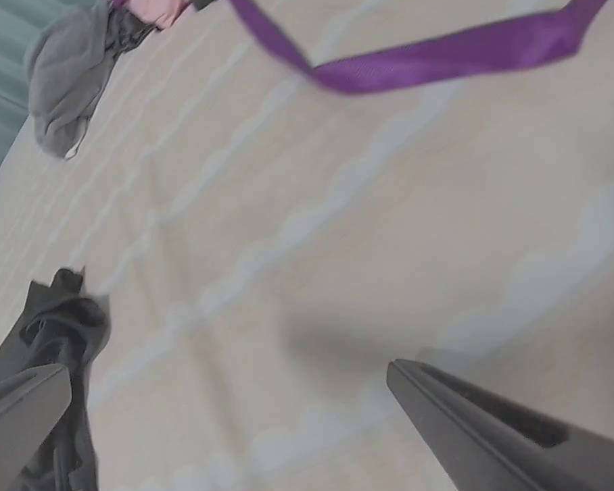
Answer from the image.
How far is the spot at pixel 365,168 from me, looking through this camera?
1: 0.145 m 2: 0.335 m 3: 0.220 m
1: 0.145 m
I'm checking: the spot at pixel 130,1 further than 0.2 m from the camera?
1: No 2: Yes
2: Yes
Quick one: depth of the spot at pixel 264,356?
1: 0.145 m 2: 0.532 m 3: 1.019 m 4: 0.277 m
1: 0.145 m
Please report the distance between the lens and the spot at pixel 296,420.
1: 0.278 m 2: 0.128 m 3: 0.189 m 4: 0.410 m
2: 0.128 m
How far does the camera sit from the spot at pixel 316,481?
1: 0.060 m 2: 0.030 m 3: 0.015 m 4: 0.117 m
4: 0.117 m
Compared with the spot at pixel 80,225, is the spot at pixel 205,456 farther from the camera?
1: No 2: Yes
1: No
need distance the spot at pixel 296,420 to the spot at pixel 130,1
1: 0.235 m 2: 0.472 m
2: 0.472 m
